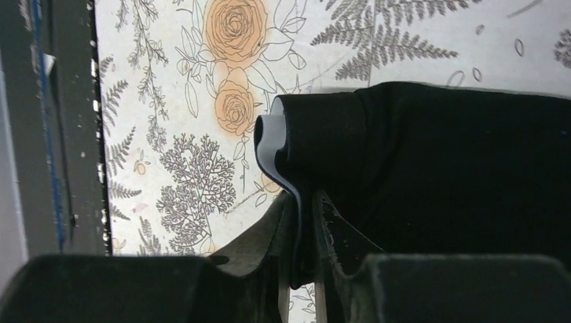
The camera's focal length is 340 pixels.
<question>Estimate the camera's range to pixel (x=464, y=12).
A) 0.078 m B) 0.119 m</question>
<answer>B</answer>
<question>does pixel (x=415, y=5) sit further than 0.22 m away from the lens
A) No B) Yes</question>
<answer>A</answer>
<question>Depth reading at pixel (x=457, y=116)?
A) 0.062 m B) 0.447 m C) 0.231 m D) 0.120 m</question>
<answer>D</answer>
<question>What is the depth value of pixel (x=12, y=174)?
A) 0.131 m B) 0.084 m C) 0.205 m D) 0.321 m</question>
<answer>D</answer>
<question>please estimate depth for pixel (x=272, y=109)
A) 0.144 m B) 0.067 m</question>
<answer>A</answer>
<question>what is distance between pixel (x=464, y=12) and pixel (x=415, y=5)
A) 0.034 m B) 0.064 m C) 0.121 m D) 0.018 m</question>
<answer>D</answer>
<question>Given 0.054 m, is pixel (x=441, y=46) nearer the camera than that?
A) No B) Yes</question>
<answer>A</answer>
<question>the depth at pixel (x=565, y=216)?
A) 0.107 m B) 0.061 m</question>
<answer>A</answer>
